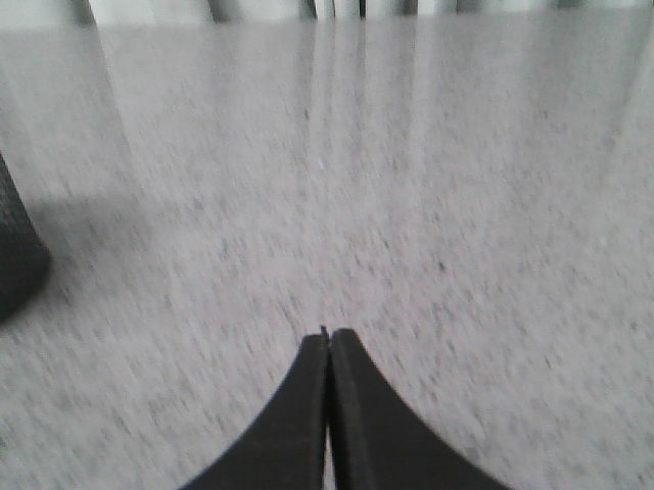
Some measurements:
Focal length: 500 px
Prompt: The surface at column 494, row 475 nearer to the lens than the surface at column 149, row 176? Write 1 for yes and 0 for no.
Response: 1

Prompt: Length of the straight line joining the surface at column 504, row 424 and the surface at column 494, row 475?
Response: 1.7 centimetres

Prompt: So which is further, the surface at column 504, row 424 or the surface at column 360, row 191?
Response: the surface at column 360, row 191

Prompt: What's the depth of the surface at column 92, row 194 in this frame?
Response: 27.7 centimetres

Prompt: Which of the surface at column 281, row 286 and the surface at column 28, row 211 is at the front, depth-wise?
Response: the surface at column 281, row 286

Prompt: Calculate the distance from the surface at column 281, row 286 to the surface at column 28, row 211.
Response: 15.4 centimetres

